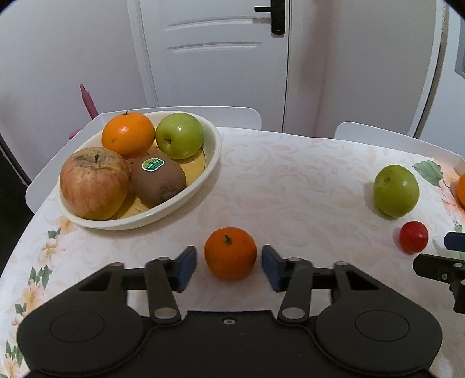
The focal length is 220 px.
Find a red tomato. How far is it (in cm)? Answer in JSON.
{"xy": [414, 233], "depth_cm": 14.6}
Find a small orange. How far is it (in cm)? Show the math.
Location: (230, 251)
Edge pixels: (204, 253), (256, 253)
Apparent size = 256 - 204 = 52 px
Actual size ≈ 3.7 cm
Depth = focal length · actual size / apparent size = 220 · 3.7 / 52 = 15.7 cm
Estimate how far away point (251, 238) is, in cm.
15.4
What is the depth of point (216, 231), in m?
0.156
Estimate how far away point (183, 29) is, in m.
0.820
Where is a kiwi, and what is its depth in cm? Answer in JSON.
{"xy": [155, 181], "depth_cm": 17.7}
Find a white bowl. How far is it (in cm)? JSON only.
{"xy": [212, 139], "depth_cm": 23.3}
